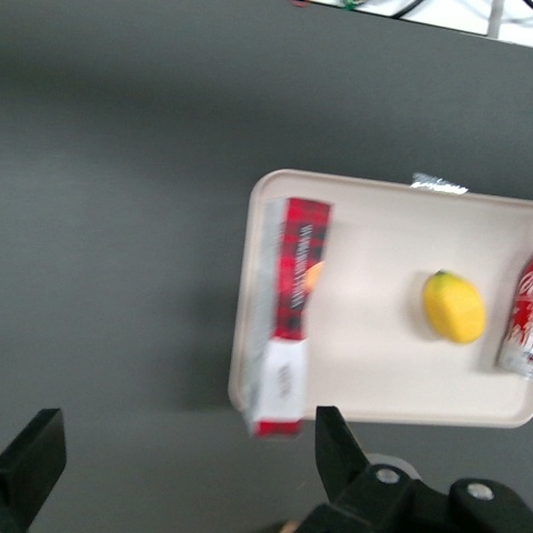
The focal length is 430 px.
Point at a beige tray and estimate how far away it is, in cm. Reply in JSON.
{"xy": [382, 366], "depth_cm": 49.4}
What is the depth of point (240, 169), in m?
0.45
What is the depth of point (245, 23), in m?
0.44
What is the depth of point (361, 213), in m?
0.47
